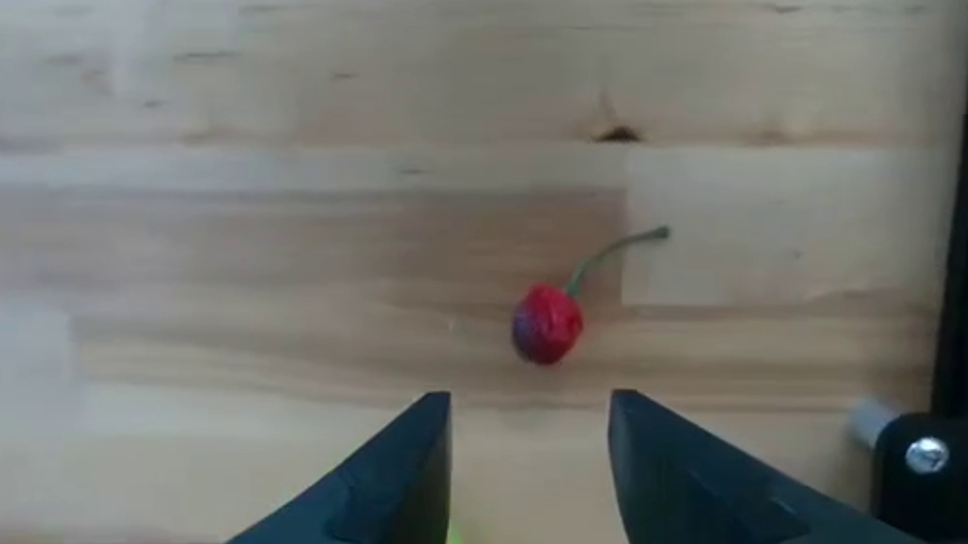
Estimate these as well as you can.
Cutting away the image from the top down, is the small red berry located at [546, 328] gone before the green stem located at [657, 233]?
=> No
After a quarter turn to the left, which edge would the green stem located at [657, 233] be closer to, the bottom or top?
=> Top
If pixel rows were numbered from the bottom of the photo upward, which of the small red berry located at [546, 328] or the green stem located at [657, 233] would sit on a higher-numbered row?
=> The green stem
